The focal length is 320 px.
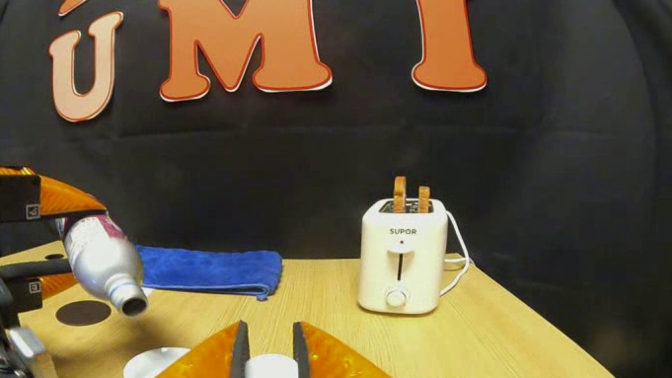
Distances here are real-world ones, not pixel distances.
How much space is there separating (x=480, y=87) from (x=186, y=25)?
60.6cm

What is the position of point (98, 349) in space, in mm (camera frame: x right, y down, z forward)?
(-280, 235, 257)

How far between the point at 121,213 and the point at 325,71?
1.942 feet

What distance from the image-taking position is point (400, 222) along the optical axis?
39.9 centimetres

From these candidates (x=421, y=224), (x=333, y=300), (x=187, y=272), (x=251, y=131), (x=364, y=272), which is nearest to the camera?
(x=421, y=224)

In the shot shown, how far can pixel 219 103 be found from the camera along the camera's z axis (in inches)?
22.21

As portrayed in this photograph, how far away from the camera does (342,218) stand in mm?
621

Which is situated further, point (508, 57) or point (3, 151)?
point (3, 151)

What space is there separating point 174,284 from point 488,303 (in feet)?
1.724

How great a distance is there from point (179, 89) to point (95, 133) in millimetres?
266

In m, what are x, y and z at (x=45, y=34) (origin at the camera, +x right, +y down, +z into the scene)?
(-0.815, -0.543, 0.509)

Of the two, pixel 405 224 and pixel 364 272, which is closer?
pixel 405 224

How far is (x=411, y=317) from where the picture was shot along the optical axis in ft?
1.334

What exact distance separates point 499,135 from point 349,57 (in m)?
0.331

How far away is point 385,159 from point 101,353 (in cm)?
57.7

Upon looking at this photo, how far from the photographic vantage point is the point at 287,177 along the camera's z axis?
0.600 m

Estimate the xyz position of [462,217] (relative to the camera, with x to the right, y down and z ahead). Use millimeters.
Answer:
(260, 64, 602)

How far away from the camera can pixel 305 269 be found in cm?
59.9

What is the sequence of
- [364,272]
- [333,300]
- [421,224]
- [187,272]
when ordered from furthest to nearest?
[187,272]
[333,300]
[364,272]
[421,224]

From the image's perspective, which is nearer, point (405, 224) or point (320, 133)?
point (405, 224)

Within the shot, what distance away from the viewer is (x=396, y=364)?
299 mm

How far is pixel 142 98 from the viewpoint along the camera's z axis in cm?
55.9

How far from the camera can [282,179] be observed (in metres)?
0.601
